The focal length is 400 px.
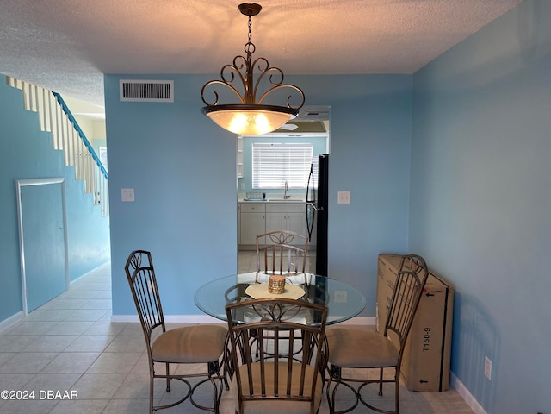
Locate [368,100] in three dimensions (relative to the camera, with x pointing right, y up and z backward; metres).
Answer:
(0.85, 0.97, -3.64)

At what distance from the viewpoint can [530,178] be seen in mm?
1866

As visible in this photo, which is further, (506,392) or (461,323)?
(461,323)

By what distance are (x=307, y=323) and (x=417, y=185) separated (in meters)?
1.94

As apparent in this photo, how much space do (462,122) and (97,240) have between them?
17.2ft

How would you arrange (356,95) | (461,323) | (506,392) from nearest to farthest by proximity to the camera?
1. (506,392)
2. (461,323)
3. (356,95)

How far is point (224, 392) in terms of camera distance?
261cm

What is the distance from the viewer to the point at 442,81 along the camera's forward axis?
290cm

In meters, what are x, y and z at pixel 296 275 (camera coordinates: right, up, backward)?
(0.16, -0.51, -2.97)

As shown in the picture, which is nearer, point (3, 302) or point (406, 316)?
point (406, 316)

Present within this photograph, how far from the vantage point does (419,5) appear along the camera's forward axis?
2020mm

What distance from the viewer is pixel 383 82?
361 centimetres

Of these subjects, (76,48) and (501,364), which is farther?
(76,48)

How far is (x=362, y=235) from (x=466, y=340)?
1424 millimetres

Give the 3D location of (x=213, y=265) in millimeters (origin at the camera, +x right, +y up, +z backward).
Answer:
(-596, -555, -3826)

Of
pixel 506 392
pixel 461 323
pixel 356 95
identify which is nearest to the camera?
pixel 506 392

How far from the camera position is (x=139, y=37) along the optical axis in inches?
101

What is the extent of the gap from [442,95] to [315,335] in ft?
6.51

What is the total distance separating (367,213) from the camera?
3740 mm

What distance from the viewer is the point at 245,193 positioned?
7.48m

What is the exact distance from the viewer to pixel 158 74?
142 inches

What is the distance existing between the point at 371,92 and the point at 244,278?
2033mm

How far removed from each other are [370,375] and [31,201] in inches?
143
